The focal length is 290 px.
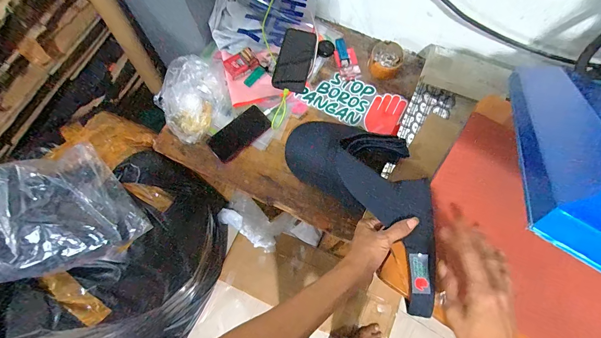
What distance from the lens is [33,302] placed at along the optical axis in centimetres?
58.2

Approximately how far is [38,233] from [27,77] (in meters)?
0.55

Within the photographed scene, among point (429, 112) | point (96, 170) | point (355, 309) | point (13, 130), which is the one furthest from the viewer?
point (355, 309)

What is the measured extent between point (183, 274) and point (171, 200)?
21.2cm

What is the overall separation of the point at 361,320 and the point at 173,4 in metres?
1.40

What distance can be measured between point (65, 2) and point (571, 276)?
4.609 ft

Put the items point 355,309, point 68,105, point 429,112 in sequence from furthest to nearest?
1. point 355,309
2. point 68,105
3. point 429,112

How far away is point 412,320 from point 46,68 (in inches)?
60.98

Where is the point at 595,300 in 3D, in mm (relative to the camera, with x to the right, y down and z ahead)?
(469, 210, 469)

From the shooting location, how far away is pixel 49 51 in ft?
2.81

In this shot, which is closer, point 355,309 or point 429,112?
point 429,112

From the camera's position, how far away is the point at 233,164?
690 millimetres

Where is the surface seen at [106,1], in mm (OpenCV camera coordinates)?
(-560, -483, 851)

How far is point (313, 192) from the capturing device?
0.67 metres

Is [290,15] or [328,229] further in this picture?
[290,15]

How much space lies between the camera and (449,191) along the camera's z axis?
0.48m

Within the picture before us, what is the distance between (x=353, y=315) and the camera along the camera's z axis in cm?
121.4

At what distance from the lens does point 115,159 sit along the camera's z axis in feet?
2.13

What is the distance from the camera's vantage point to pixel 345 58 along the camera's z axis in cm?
76.6

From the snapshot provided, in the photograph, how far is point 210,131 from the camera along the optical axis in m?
0.72

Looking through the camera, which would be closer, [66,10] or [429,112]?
[429,112]

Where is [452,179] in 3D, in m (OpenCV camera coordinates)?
(0.252, 0.018, 0.490)

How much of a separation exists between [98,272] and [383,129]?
710 mm
